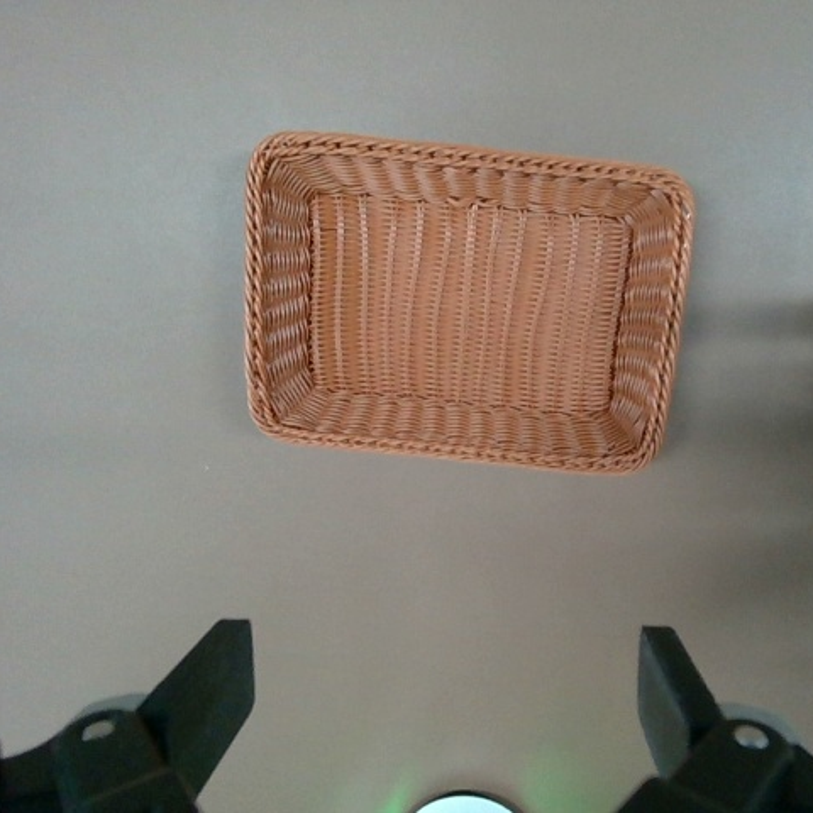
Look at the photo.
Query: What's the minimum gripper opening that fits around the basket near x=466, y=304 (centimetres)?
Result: 24.1 cm
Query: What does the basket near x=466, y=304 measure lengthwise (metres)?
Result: 0.342 m
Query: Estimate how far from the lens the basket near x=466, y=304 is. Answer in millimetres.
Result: 576 mm
